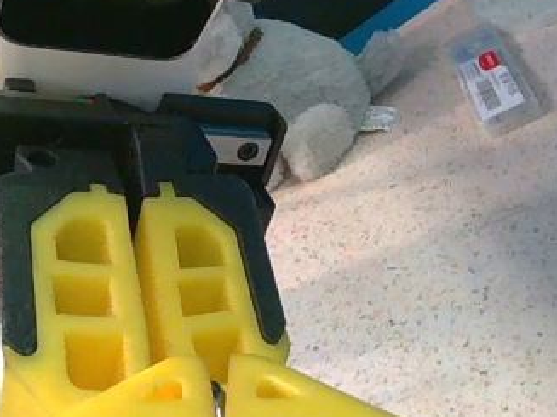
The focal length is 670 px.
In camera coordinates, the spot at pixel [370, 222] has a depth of 49 cm.
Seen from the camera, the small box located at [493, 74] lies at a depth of 50 cm.
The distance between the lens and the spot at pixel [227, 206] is 14 cm.
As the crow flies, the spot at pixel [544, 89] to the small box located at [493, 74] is 4 cm.
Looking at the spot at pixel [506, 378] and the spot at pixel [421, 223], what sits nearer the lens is the spot at pixel [506, 378].
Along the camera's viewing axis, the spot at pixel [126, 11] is 12 cm out.
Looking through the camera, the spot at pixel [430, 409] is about 37 cm away.
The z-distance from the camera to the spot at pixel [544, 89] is 49 cm.
